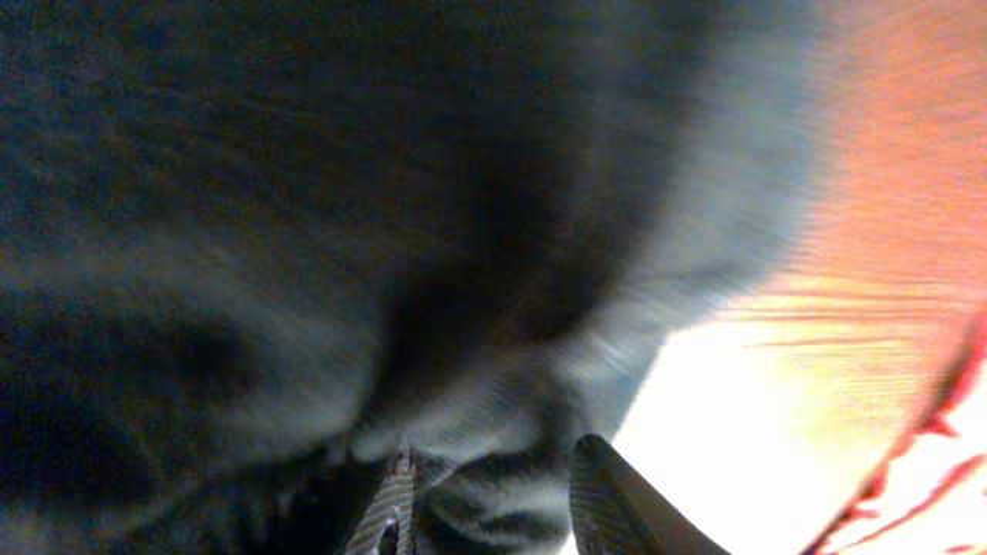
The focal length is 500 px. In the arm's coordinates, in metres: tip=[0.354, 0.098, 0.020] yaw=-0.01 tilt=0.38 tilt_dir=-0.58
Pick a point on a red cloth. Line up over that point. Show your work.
Red cloth: pixel (919, 515)
Going straight down, the gripper lands at: (454, 368)
Error right in the picture ≈ 0.260 m
Error up in the picture ≈ -0.189 m
Picture right, in the arm's axes = (cos(yaw), sin(yaw)) = (cos(-0.01), sin(-0.01)) = (1.000, -0.010)
Picture up, in the arm's axes = (-sin(yaw), cos(yaw)) = (0.010, 1.000)
Move = error right × picture right + error up × picture up = 0.260 × (1.000, -0.010) + (-0.189) × (0.010, 1.000) = (0.258, -0.192) m
Goal = tip + move = (0.354, 0.098) + (0.258, -0.192) = (0.612, -0.094) m
Distance to move = √(0.258² + (-0.192)²) = 0.322 m
Already lined up (within 0.02 m)? 0.322 ≥ 0.02, so no
